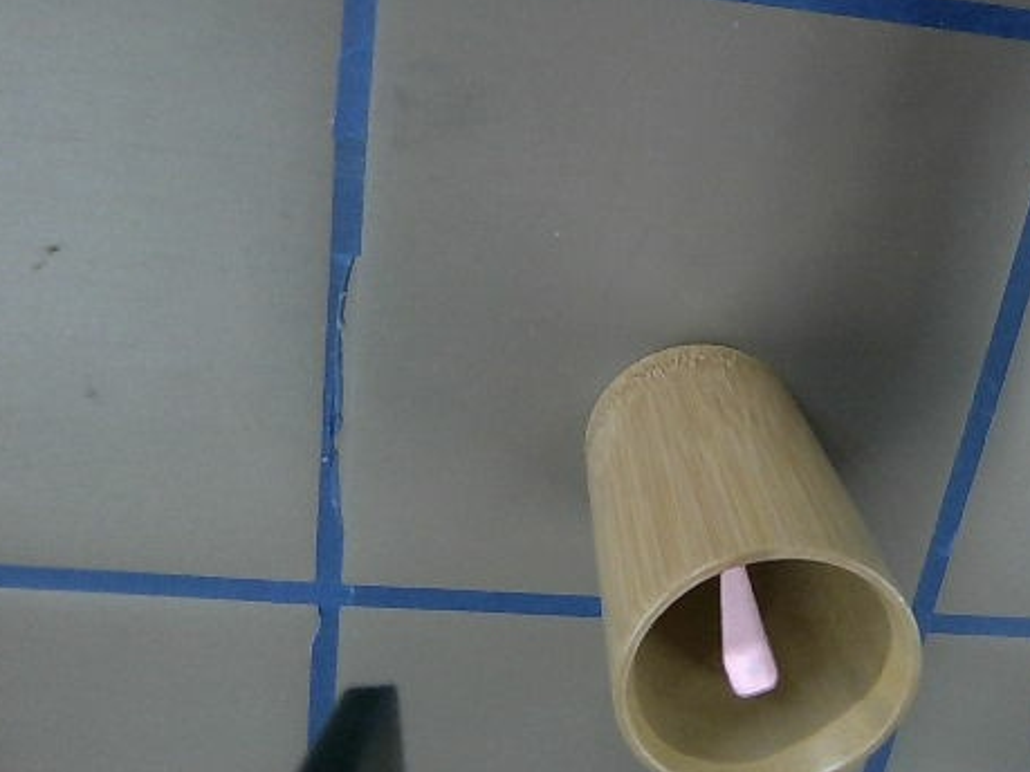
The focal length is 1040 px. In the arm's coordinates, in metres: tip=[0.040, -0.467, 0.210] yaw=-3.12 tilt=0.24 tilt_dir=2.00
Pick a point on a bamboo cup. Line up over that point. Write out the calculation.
Bamboo cup: at (712, 479)
Spot straight below the gripper: (608, 291)
Offset right in the picture ≈ 0.021 m
Offset up in the picture ≈ -0.028 m
Picture right, in the arm's axes = (cos(yaw), sin(yaw)) = (cos(-3.12), sin(-3.12)) = (-1.000, -0.022)
Picture up, in the arm's axes = (-sin(yaw), cos(yaw)) = (0.022, -1.000)
Move = offset right × picture right + offset up × picture up = 0.021 × (-1.000, -0.022) + (-0.028) × (0.022, -1.000) = (-0.022, 0.028) m
Goal = tip + move = (0.040, -0.467) + (-0.022, 0.028) = (0.018, -0.439) m
Distance to move = √((-0.022)² + 0.028²) = 0.036 m
Lined up before the move (within 0.02 m)? 0.036 ≥ 0.02, so no
